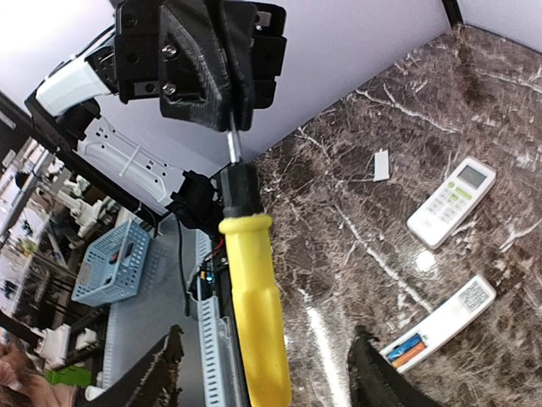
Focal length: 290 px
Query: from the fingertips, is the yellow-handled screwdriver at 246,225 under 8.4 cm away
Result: Yep
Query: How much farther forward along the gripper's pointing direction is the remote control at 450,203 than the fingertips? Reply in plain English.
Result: 22.7 cm in the pointing direction.
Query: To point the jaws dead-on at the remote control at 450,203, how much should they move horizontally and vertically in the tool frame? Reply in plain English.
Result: Shift 24.0 cm right and 5.0 cm down.
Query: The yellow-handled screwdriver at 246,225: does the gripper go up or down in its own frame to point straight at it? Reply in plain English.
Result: Shift up.
